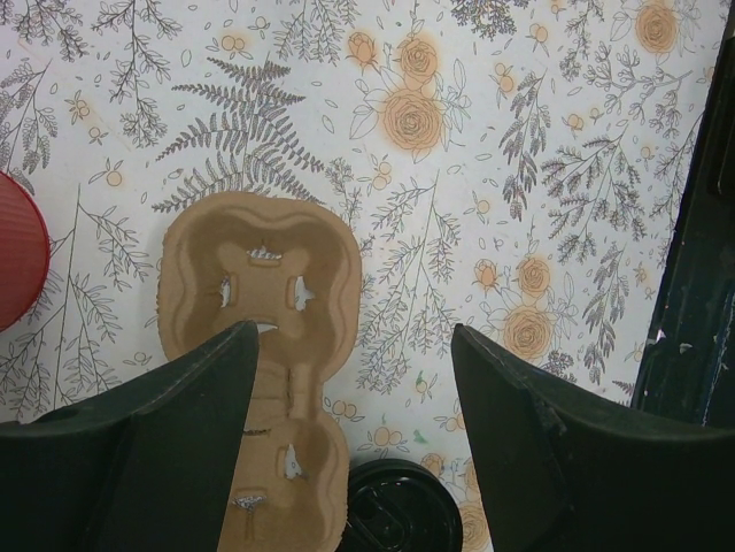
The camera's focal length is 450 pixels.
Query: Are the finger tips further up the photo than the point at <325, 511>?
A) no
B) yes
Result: B)
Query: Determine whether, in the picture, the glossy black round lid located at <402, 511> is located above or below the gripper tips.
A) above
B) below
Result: B)
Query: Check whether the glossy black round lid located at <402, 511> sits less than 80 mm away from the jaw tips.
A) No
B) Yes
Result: A)
